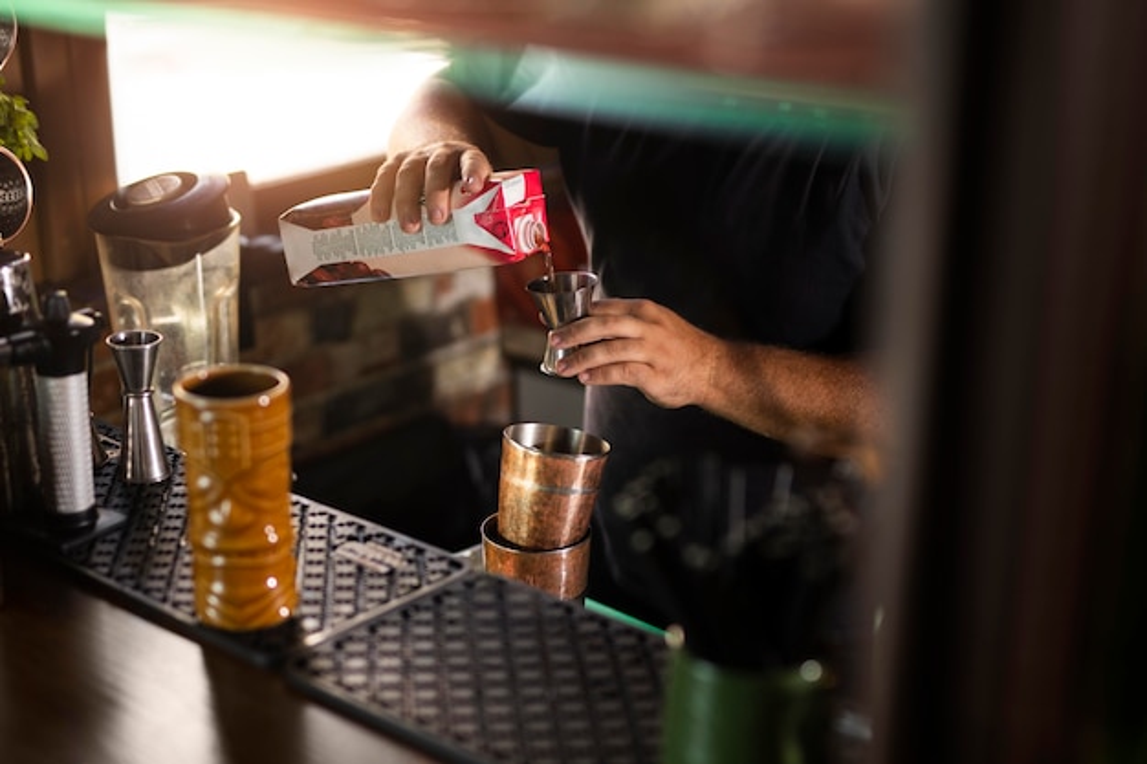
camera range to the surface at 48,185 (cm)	214.8
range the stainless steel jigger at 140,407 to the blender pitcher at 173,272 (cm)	27.9
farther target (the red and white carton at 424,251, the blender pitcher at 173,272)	blender pitcher
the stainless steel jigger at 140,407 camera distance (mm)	1685
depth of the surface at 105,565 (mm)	1573
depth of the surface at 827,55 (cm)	97.7
